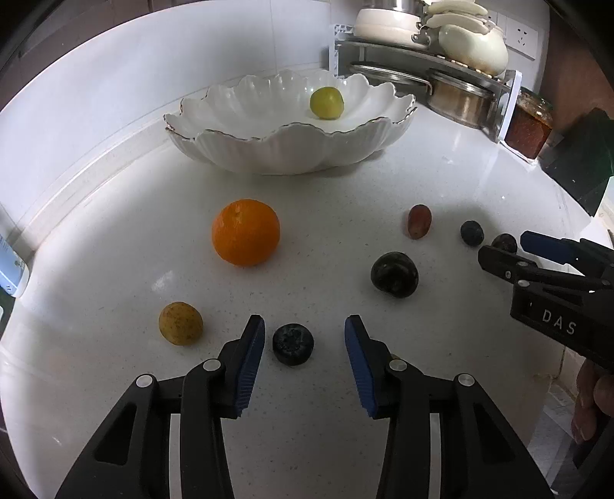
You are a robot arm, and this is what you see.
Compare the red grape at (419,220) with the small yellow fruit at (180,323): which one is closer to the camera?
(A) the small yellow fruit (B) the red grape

(A)

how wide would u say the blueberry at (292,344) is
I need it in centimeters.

2.1 cm

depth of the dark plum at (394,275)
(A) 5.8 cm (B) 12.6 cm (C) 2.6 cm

(B)

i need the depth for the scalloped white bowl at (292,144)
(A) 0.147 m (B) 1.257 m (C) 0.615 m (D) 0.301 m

(A)

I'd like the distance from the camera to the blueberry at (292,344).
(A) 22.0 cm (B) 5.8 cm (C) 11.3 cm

(C)

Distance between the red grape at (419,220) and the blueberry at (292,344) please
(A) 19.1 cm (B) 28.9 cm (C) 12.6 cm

(C)

